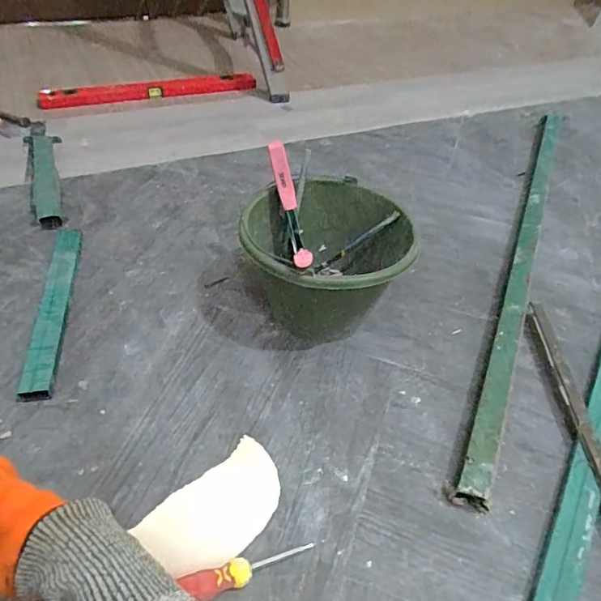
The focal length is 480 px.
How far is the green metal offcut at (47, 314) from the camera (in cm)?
76.2
